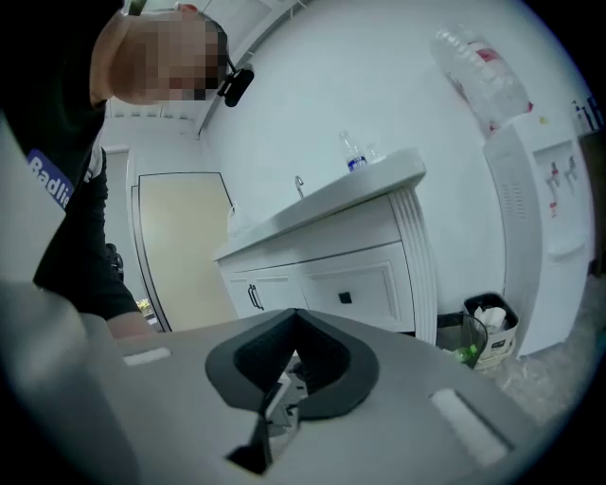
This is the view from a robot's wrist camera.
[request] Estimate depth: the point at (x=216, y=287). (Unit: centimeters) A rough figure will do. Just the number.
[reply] 113
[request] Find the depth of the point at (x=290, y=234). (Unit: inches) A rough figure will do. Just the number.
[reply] 16
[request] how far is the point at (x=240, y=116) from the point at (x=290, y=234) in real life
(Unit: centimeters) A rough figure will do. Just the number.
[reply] 155
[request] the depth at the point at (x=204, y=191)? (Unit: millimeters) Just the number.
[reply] 1354
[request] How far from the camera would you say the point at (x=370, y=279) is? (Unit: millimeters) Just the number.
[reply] 305
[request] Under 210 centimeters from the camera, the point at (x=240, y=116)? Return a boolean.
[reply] true
